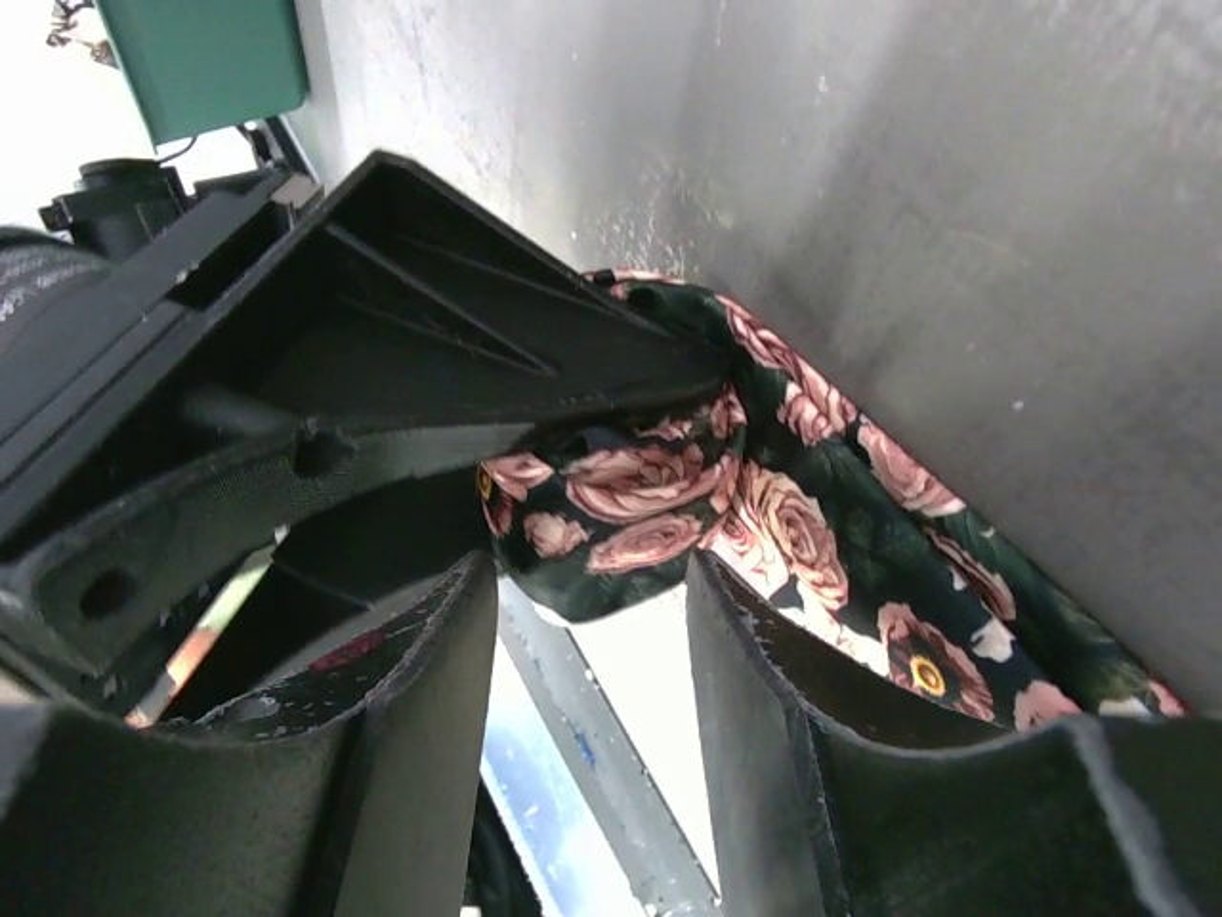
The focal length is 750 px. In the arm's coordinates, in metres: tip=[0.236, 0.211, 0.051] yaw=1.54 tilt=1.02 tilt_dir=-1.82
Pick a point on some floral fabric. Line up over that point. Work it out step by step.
Floral fabric: pixel (778, 478)
Where the gripper would land: (592, 566)
Error right in the picture ≈ 0.011 m
Error up in the picture ≈ 0.013 m
Picture right, in the arm's axes = (cos(yaw), sin(yaw)) = (cos(1.54), sin(1.54)) = (0.031, 1.000)
Picture up, in the arm's axes = (-sin(yaw), cos(yaw)) = (-1.000, 0.031)
Move = error right × picture right + error up × picture up = 0.011 × (0.031, 1.000) + 0.013 × (-1.000, 0.031) = (-0.013, 0.011) m
Goal = tip + move = (0.236, 0.211) + (-0.013, 0.011) = (0.223, 0.222) m
Distance to move = √((-0.013)² + 0.011²) = 0.017 m
Lined up before the move (within 0.02 m)? 0.017 < 0.02, so yes
